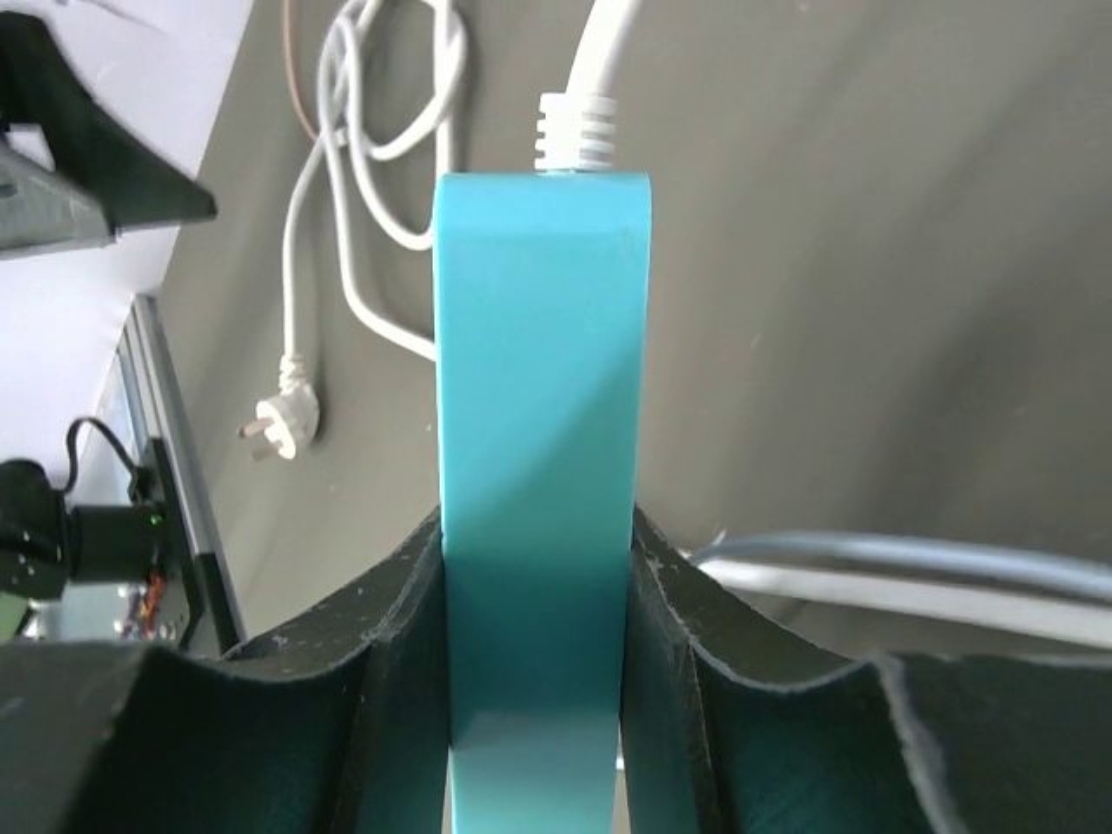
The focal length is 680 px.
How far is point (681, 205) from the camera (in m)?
0.222
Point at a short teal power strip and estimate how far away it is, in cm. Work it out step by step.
Position in the image: (537, 348)
Edges: (440, 502), (633, 502)
Size in the image = 633 - 440 = 193 px
Actual size ≈ 3.0 cm
Depth = focal length · actual size / size in the image = 680 · 3.0 / 193 = 10.6 cm
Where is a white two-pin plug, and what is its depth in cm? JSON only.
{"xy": [278, 417], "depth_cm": 36.5}
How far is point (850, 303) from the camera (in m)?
0.180
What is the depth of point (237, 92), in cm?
54.6
